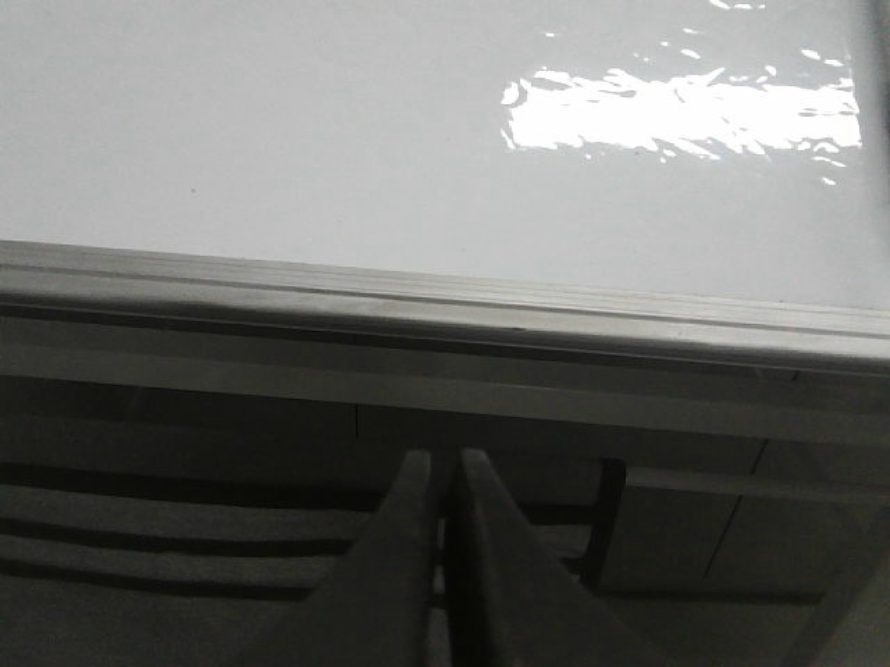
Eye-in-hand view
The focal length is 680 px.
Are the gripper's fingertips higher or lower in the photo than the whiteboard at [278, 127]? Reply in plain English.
In the photo, the gripper's fingertips appear lower than the whiteboard at [278, 127].

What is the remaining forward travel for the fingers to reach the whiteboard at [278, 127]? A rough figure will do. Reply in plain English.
Projected onto the approach axis, the distance from the fingertips to the whiteboard at [278, 127] comes to 15 cm.

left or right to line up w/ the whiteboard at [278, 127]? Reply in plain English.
The whiteboard at [278, 127] lies to the gripper's left.

